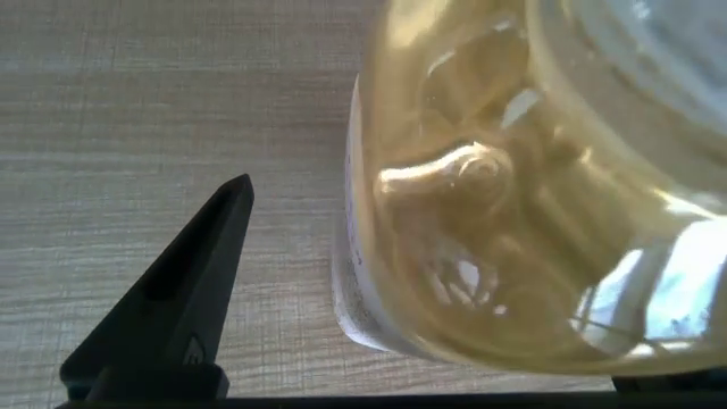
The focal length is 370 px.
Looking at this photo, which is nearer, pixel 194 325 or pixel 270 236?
pixel 194 325

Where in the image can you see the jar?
(511, 193)

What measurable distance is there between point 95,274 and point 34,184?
0.053 metres

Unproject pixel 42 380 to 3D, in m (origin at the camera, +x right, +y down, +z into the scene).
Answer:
(-0.119, 0.067, 0.138)

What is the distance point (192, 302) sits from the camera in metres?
0.075

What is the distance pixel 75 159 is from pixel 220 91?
7.4cm

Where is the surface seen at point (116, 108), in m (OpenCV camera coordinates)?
(-0.120, -0.047, 0.180)

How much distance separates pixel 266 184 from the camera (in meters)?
0.173

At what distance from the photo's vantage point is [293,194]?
172mm

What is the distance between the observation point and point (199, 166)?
173mm

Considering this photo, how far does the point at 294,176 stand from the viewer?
176 mm

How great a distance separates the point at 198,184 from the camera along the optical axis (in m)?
0.170

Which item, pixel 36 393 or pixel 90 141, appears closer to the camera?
pixel 36 393

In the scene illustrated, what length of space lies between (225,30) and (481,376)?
217mm

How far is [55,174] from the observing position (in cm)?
16.6

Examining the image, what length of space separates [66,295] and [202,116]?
97 millimetres

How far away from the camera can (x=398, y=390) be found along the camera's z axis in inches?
5.97

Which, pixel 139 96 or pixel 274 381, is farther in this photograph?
pixel 139 96
